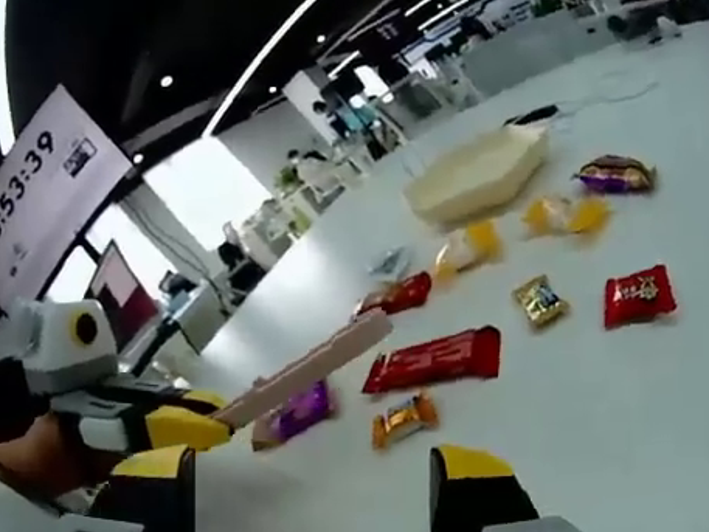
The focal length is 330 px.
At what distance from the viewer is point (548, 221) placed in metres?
0.227

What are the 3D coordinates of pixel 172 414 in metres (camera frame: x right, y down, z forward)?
(-0.101, 0.083, 0.150)

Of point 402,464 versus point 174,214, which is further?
point 174,214

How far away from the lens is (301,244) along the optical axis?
85.0 cm

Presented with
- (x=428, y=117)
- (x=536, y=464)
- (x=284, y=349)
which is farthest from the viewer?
(x=428, y=117)

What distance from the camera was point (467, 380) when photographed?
177mm

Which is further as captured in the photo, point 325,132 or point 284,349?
point 325,132

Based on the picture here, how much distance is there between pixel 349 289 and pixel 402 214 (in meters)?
0.167

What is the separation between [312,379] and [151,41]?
3631 millimetres

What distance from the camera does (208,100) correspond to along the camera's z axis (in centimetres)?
423.7

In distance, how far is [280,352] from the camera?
15.05 inches

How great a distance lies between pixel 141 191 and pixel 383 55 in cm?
406.9

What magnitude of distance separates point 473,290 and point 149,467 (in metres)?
0.235

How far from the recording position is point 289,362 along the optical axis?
34.4 centimetres

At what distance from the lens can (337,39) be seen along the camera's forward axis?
16.831ft

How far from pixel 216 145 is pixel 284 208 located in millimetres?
2178

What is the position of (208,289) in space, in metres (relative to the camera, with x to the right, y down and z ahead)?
(-1.014, 0.151, 2.128)

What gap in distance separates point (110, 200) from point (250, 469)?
27.59 inches

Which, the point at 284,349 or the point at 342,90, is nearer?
the point at 284,349

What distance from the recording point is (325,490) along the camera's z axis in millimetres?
166

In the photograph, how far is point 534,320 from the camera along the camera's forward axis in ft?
0.561

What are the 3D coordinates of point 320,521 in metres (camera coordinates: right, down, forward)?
(-0.015, 0.146, 0.146)

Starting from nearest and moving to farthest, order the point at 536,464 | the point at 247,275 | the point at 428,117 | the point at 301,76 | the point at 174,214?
the point at 536,464 < the point at 428,117 < the point at 247,275 < the point at 174,214 < the point at 301,76
